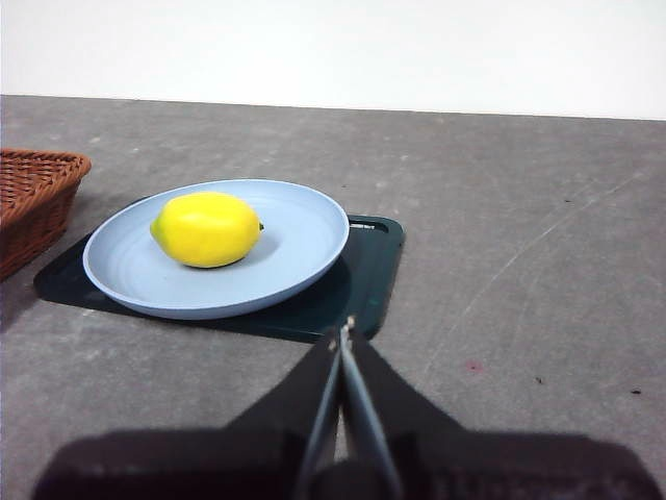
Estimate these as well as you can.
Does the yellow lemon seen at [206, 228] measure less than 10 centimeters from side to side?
yes

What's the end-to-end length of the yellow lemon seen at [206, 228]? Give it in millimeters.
79 millimeters

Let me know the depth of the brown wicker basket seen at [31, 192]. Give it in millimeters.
359 millimeters

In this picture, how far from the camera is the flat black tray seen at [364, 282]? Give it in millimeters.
351 millimeters

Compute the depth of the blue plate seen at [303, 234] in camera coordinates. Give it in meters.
0.395 meters

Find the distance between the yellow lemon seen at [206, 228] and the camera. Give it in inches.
13.1 inches

